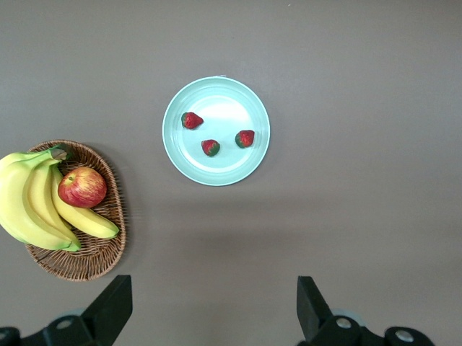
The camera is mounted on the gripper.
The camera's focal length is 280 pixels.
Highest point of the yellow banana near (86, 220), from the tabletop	5 centimeters.
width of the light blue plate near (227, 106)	20 centimeters.
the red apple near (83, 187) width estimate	8 centimeters.
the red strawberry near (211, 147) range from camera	51 centimeters.
